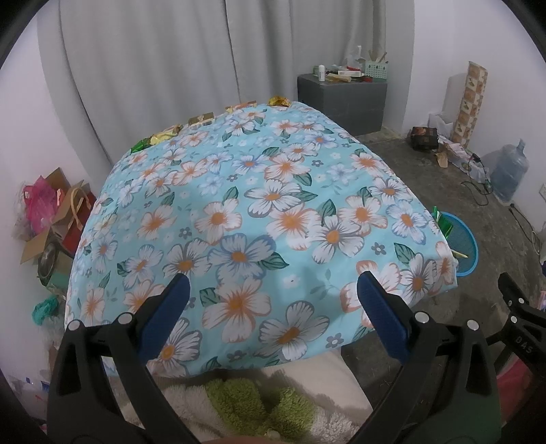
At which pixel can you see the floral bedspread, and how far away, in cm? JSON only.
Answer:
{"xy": [259, 219], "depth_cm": 26.1}

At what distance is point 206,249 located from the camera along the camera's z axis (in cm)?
23.8

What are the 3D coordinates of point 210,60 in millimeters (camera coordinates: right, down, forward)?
(-342, -849, 854)

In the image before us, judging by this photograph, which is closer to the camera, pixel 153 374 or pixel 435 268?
pixel 153 374

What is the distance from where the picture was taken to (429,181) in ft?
3.293

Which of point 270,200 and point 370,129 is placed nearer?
point 270,200

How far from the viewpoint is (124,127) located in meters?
0.903

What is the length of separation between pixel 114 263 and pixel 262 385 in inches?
10.06

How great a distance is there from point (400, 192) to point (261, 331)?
0.275 meters

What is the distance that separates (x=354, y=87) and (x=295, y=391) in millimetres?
1409

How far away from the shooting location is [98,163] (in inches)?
36.05

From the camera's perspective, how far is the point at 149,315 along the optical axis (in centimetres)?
6.6

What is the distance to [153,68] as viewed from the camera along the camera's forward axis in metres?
0.749

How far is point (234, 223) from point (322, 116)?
0.375m

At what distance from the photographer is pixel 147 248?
9.70 inches

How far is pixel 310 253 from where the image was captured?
0.223m

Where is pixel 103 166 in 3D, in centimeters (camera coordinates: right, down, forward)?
(-107.4, -33.2, 96.5)

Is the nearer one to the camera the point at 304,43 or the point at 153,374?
the point at 153,374
